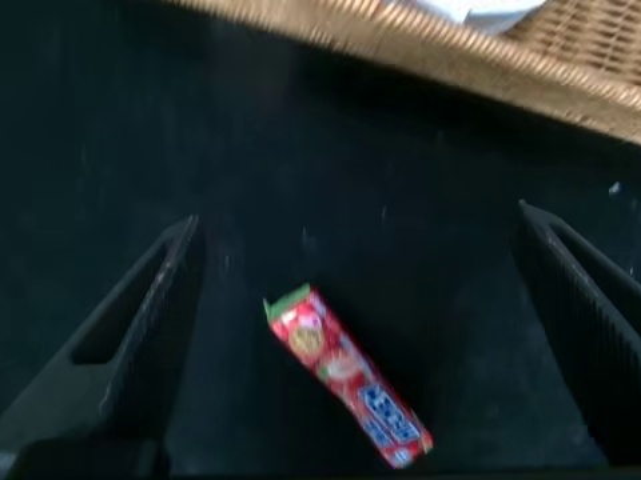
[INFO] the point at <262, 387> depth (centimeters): 25.1
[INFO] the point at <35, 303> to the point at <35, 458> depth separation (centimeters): 16.2
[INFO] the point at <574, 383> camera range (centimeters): 9.1
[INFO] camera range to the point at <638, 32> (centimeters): 22.6
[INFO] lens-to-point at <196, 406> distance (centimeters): 24.7
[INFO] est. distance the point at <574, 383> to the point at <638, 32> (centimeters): 22.8
